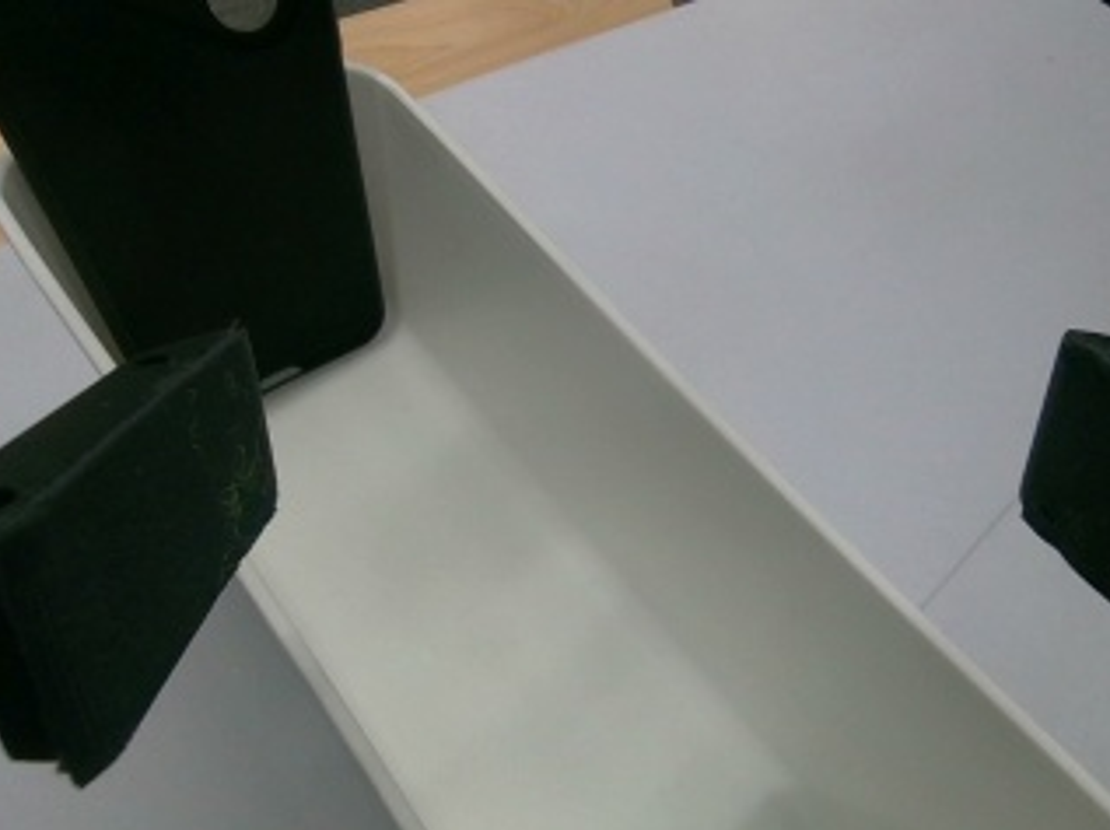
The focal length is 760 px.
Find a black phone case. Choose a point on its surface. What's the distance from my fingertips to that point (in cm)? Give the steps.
Where the fingertips would meet: at (632, 387), depth ≈ 10.8 cm
Black phone case: at (173, 117), depth ≈ 17.8 cm
Ahead = object depth - fingertip depth = 17.8 - 10.8 = 7.0 cm
Right of the fingertips ≈ -10.5 cm
Down from the fingertips ≈ -6.7 cm
Distance = sqrt(ahead^2 + right^2 + down^2) = sqrt(7.0^2 + (-10.5)^2 + (-6.7)^2) = 14.3 cm
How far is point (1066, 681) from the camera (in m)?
0.246
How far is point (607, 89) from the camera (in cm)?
37.8
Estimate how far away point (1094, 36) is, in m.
0.505
